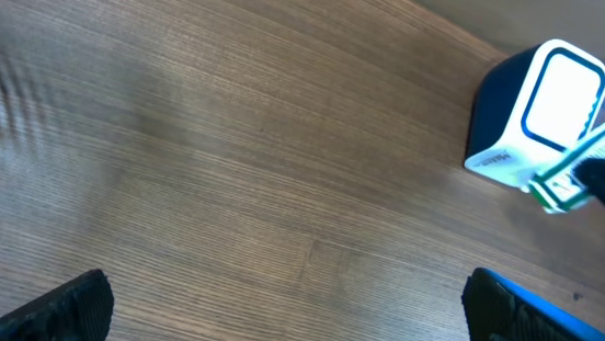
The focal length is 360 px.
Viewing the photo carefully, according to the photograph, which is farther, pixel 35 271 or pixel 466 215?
pixel 466 215

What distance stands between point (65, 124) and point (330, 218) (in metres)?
0.23

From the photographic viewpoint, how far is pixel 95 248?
0.833 ft

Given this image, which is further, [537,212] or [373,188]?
[537,212]

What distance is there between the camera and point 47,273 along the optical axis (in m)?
0.24

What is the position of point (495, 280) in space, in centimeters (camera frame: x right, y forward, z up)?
(4.6, 8.6, -2.6)

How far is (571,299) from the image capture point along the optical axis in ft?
1.28

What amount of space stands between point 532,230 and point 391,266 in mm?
179

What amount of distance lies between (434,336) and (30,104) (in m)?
0.39

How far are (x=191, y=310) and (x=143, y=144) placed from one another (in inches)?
5.30

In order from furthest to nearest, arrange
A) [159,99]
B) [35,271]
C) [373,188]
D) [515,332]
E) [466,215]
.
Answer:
[466,215], [373,188], [159,99], [35,271], [515,332]

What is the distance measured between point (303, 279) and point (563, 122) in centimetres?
27.6

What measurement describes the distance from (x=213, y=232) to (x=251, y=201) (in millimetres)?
40

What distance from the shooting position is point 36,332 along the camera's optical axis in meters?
0.07

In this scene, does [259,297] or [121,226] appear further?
[259,297]

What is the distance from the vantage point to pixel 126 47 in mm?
286

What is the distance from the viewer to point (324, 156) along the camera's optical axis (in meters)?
0.33

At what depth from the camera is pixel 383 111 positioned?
1.167ft

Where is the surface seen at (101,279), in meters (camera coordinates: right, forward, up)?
(-0.052, 0.090, -0.028)

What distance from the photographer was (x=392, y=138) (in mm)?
354

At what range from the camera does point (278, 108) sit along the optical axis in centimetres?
32.0

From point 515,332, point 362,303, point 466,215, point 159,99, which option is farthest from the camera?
point 466,215

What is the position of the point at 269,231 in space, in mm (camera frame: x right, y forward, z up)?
(-28, 298, -51)
